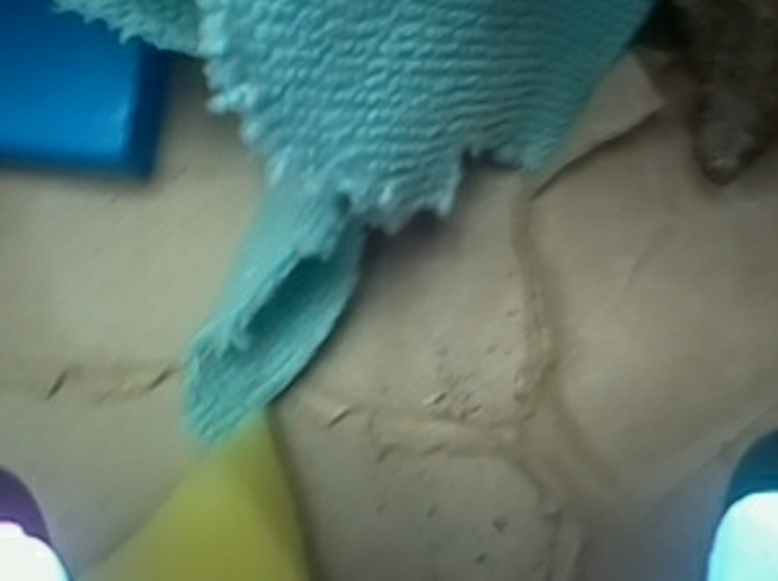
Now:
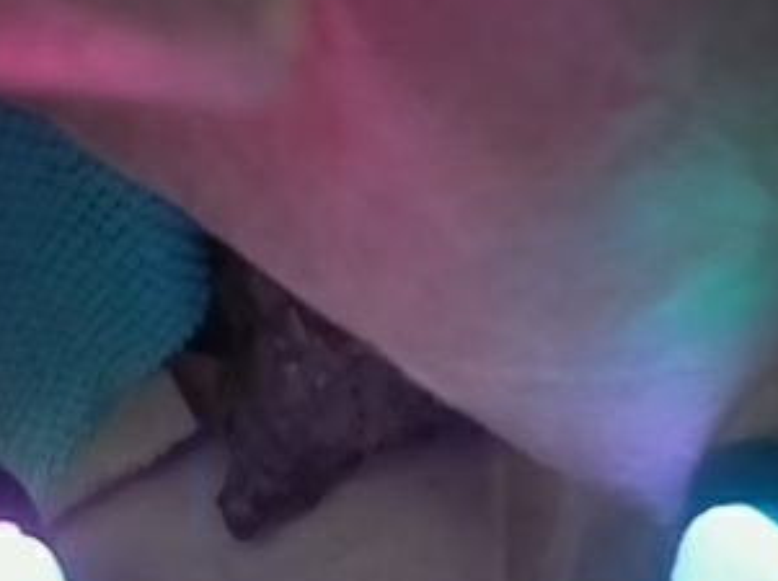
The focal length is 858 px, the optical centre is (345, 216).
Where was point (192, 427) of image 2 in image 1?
[658, 103]
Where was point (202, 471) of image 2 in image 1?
[663, 143]
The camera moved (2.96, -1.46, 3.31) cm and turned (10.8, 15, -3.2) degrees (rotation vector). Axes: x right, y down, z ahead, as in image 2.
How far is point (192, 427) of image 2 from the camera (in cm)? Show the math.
In image 1: (658, 103)
Lens distortion: small
Without the rotation = (658, 103) rotated by (-10.8, -15, 3.2) degrees = (420, 279)
Disparity in x = 420 − 192 = 228 px
Pixels from centre = 420 − 345 = 75 px
Depth = (focal length × move right − pixels from centre × move ahead) / disparity = (858 × 2.96 − 75 × 3.31) / 228 = (2539.68 − 248.25) / 228 = 2291.43 / 228 = 10.1 cm
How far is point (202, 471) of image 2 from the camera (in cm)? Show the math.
In image 1: (663, 143)
Lens distortion: small
Without the rotation = (663, 143) rotated by (-10.8, -15, 3.2) degrees = (424, 316)
Disparity in x = 424 − 202 = 222 px
Pixels from centre = 424 − 345 = 79 px
Depth = (focal length × move right − pixels from centre × move ahead) / disparity = (858 × 2.96 − 79 × 3.31) / 222 = (2539.68 − 261.49) / 222 = 2278.19 / 222 = 10.3 cm
